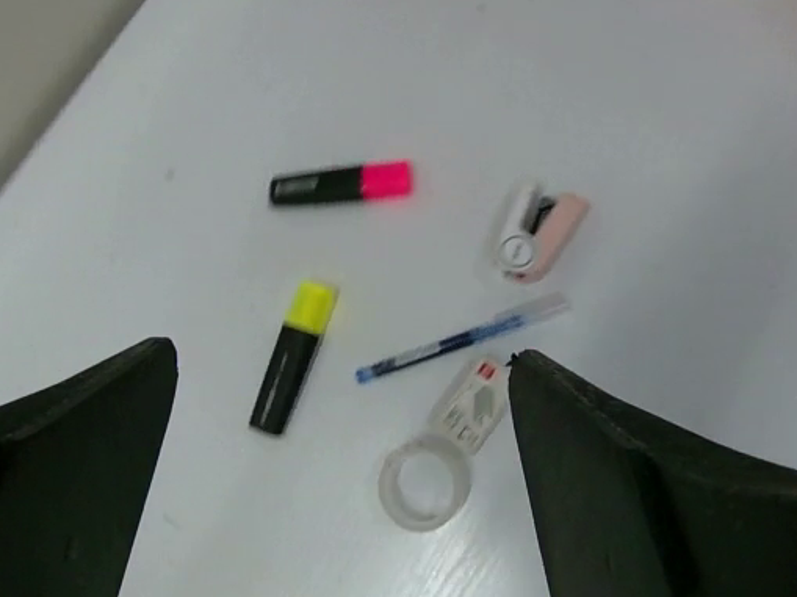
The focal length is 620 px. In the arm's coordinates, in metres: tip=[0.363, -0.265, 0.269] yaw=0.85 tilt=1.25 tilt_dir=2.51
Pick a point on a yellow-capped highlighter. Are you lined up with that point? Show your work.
Yellow-capped highlighter: pixel (295, 358)
Going straight down, the gripper lands at: (462, 456)
Gap right in the image ~ -0.106 m
Gap up in the image ~ 0.065 m
Image right, in the arm's axes = (cos(yaw), sin(yaw)) = (cos(0.85), sin(0.85)) = (0.660, 0.751)
Image up, in the arm's axes = (-sin(yaw), cos(yaw)) = (-0.751, 0.660)
Move = gap right * image right + gap up * image up = -0.106 * (0.660, 0.751) + 0.065 * (-0.751, 0.660) = (-0.119, -0.037) m
Target = tip + move = (0.363, -0.265) + (-0.119, -0.037) = (0.244, -0.302) m
Distance to move = sqrt((-0.119)**2 + (-0.037)**2) = 0.125 m
Lined up (within 0.02 m)? 0.125 >= 0.02, so no
